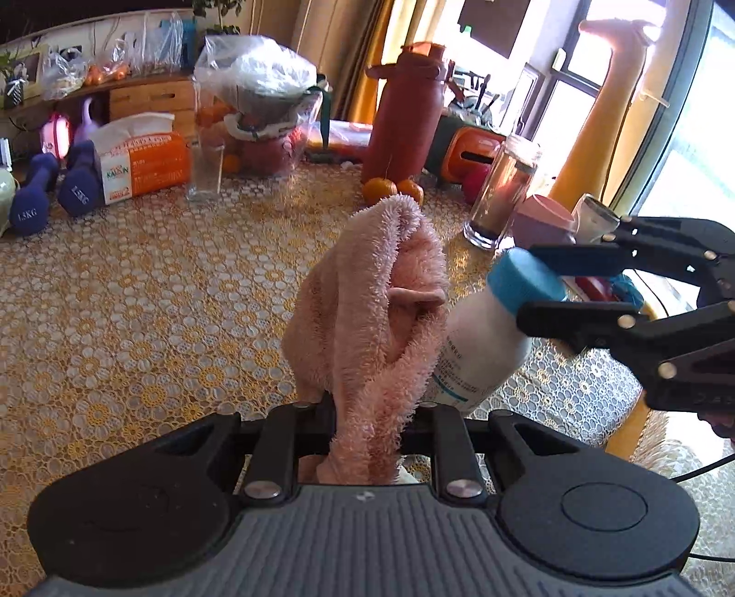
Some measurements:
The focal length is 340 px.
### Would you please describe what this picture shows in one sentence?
A gripper holds a fluffy pink cloth above a table with a floral-patterned cover, while another black gripper is at a white bottle and various household items stand in the background.

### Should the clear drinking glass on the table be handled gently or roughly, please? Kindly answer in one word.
Gently

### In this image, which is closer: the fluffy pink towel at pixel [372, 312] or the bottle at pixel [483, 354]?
the fluffy pink towel

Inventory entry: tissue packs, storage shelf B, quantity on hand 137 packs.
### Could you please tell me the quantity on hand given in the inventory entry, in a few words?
137 packs

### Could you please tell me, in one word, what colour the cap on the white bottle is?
Blue

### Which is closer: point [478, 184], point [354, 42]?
point [478, 184]

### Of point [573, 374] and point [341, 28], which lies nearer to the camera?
point [573, 374]

